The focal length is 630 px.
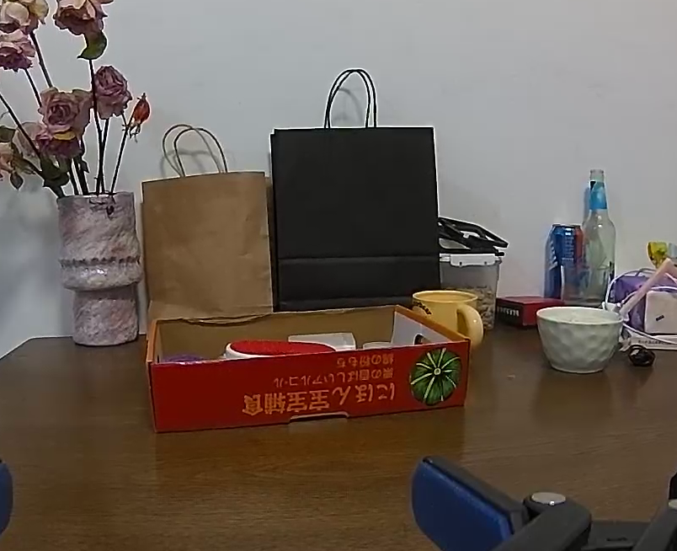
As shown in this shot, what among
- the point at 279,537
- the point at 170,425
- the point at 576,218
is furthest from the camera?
the point at 576,218

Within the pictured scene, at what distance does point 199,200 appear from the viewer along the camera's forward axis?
0.981 m

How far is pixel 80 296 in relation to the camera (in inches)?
36.36

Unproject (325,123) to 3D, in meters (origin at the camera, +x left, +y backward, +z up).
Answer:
(0.017, -1.043, 0.256)

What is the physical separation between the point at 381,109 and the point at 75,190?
52.5 centimetres

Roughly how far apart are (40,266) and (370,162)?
59.1cm

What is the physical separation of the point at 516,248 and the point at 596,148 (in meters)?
0.255

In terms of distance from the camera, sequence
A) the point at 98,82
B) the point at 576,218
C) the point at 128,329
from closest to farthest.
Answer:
the point at 98,82
the point at 128,329
the point at 576,218

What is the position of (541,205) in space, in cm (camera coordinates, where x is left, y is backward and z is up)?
(-37.5, -111.1, 12.9)

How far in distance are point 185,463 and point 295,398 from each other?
0.134 meters

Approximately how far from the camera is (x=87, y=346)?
935 mm

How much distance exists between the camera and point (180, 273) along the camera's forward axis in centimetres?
98.1

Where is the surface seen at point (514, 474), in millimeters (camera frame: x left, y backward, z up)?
(-148, -480, -157)

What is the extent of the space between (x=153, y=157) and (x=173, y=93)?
115mm

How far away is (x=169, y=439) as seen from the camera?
0.560 metres

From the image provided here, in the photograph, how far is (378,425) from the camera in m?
0.599

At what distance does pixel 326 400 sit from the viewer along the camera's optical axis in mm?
606

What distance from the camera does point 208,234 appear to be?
3.208 ft

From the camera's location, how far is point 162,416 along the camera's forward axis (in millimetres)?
567

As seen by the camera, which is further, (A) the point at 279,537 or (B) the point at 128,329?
(B) the point at 128,329

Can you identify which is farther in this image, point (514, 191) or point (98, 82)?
point (514, 191)

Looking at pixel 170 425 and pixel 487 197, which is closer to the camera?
pixel 170 425

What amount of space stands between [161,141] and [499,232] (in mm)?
610
